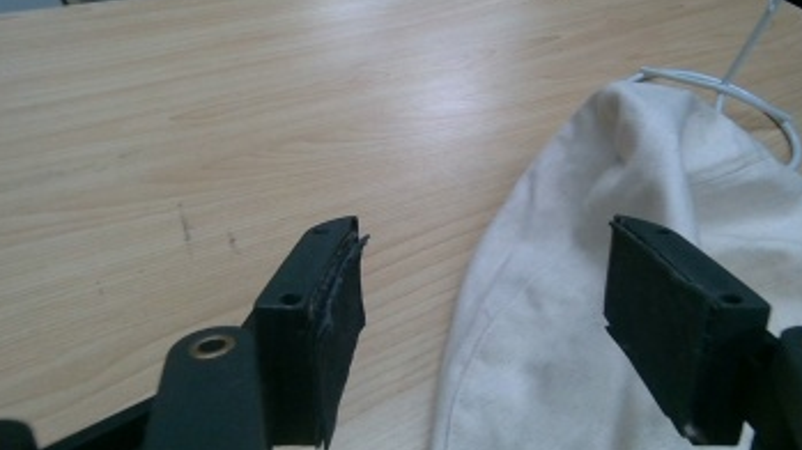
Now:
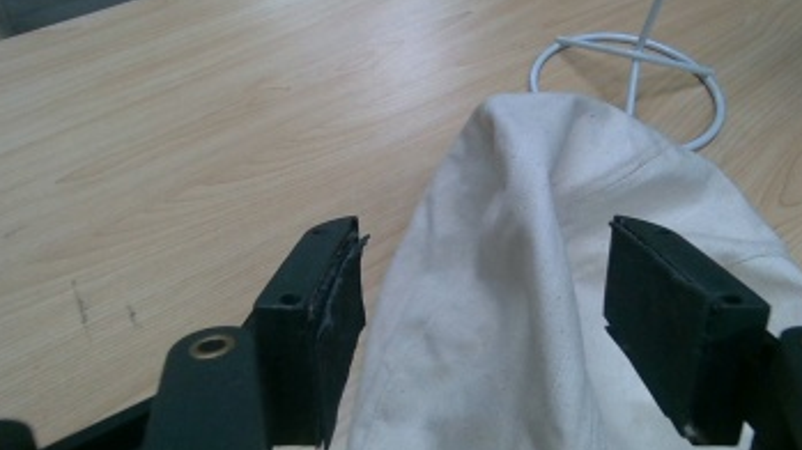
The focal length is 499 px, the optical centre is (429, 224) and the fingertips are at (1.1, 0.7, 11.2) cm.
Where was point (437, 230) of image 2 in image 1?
[538, 203]
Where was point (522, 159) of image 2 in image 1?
[654, 128]
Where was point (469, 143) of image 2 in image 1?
[579, 127]
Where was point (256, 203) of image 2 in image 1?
[354, 164]
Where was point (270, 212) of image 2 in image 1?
[366, 173]
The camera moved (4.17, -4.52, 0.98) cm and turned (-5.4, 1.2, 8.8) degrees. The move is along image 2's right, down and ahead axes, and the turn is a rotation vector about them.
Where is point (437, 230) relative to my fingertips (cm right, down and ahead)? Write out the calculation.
Same point in image 1: (538, 203)
Lens distortion: small
Without the rotation = (538, 203) rotated by (5.4, -1.2, -8.8) degrees = (520, 140)
Parallax in y = 140 − 230 = -90 px
Pixels from centre = 140 − 224 = -84 px
Depth = (focal length × move down − pixels from centre × move ahead) ÷ parallax = (499 × (-4.52) − (-84) × 0.98) ÷ (-90) = (-2255.48 − (-82.32)) ÷ (-90) = -2173.16 ÷ (-90) = 24.1 cm
Right of the camera = (x − centre x) × depth ÷ focal length = (437 − 429) × 24.1 ÷ 499 = 0.4 cm
Down from the camera = (y − centre y) × depth ÷ focal length = (230 − 224) × 24.1 ÷ 499 = 0.3 cm
Offset = (right, down, depth) − fingertips = (0.4, 0.3, 24.1) − (1.1, 0.7, 11.2) = (-0.7, -0.4, 12.9) cm
Between the fingers? no
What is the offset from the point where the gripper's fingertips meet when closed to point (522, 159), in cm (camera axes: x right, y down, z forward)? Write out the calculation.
Same point in image 1: (654, 128)
Lens distortion: small
Without the rotation = (654, 128) rotated by (5.4, -1.2, -8.8) degrees = (626, 46)
Parallax in y = 46 − 159 = -113 px
Pixels from centre = 46 − 224 = -178 px
Depth = (focal length × move down − pixels from centre × move ahead) ÷ parallax = (499 × (-4.52) − (-178) × 0.98) ÷ (-113) = (-2255.48 − (-174.44)) ÷ (-113) = -2081.04 ÷ (-113) = 18.4 cm
Right of the camera = (x − centre x) × depth ÷ focal length = (522 − 429) × 18.4 ÷ 499 = 3.4 cm
Down from the camera = (y − centre y) × depth ÷ focal length = (159 − 224) × 18.4 ÷ 499 = -2.4 cm
Offset = (right, down, depth) − fingertips = (3.4, -2.4, 18.4) − (1.1, 0.7, 11.2) = (2.3, -3.1, 7.2) cm
Between the fingers? no
